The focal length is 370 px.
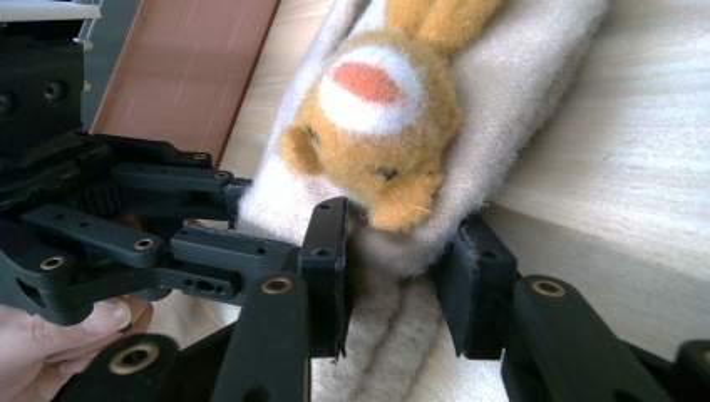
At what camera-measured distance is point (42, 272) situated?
0.325 feet

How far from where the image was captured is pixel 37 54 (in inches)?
5.34

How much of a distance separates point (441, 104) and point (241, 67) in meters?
0.210

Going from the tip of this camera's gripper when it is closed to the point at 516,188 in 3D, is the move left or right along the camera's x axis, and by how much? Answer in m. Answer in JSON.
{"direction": "right", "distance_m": 0.036}

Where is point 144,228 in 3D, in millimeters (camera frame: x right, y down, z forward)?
(-94, 12, 163)

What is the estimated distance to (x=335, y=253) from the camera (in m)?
0.069

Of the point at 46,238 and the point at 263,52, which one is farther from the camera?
the point at 263,52

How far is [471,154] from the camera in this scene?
0.248 ft

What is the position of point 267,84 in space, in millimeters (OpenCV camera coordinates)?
(-56, -75, 234)

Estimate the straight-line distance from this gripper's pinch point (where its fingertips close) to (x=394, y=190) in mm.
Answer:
39

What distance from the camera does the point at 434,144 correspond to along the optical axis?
2.83 inches

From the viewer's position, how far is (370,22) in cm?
9.6

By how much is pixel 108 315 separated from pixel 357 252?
10.5 cm

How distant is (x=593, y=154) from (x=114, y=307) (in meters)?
0.161

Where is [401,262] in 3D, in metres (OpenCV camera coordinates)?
(0.011, 0.014, 0.084)

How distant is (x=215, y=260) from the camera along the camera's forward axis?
0.113 metres

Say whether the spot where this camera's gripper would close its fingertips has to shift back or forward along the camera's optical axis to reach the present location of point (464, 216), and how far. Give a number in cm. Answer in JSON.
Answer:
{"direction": "back", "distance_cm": 3.2}

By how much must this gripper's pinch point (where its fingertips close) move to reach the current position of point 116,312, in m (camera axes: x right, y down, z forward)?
(-0.096, 0.034, 0.020)

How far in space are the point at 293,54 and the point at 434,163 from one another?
0.174 metres

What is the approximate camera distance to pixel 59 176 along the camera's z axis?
5.39 inches

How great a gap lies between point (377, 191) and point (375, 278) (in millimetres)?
24

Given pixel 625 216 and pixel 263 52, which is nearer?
pixel 625 216

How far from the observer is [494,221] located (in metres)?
0.102

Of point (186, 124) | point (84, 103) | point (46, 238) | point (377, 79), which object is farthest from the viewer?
point (186, 124)

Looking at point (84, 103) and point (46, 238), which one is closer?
point (46, 238)

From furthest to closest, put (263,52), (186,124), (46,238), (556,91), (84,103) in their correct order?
(263,52) → (186,124) → (84,103) → (46,238) → (556,91)

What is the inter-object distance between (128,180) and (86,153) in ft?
0.069
